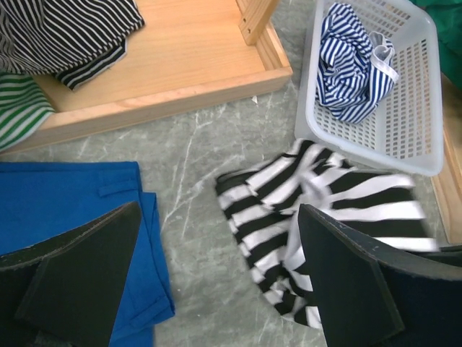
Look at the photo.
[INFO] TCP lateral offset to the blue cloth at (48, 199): left 21 cm
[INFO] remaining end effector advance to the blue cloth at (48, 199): 11 cm
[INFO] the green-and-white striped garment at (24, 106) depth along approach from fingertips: 19 cm
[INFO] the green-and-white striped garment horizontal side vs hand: left
